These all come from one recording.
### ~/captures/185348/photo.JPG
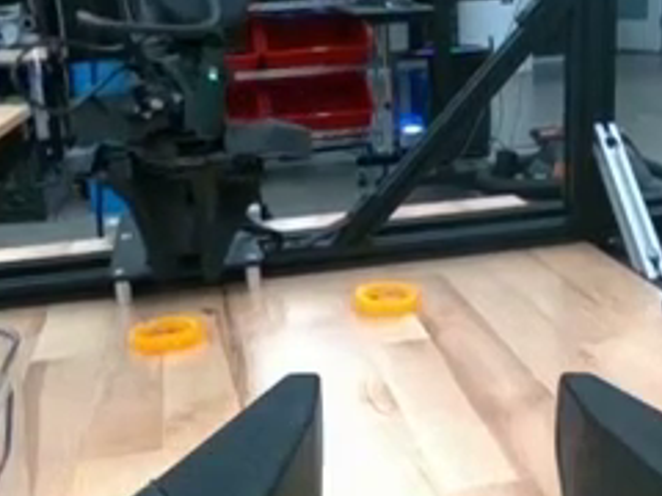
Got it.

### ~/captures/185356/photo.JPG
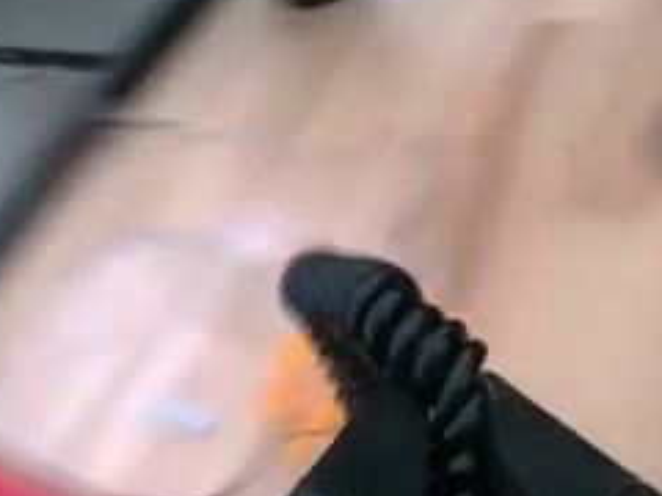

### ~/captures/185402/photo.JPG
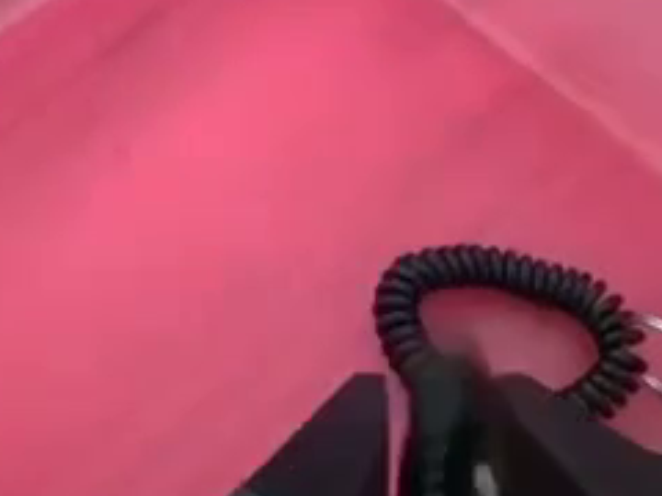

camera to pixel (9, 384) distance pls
209 millimeters
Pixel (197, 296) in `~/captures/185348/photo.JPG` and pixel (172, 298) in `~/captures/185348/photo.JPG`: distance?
20 millimeters
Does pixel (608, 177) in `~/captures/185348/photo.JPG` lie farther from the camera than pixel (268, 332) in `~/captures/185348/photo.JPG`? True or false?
true
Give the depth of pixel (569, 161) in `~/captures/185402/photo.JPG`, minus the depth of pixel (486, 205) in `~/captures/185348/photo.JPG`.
-654 millimeters
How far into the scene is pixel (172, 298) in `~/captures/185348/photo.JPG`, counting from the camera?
748 millimeters
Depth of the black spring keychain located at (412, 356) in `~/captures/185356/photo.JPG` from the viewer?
105 millimeters
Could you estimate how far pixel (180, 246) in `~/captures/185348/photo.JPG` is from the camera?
689 millimeters
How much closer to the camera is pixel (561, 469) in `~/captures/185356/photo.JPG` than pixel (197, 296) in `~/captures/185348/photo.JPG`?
674 millimeters
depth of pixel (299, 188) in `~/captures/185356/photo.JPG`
499 millimeters
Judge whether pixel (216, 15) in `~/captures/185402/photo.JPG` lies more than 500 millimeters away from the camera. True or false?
false
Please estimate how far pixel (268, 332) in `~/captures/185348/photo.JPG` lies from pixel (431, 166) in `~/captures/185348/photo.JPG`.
233 millimeters
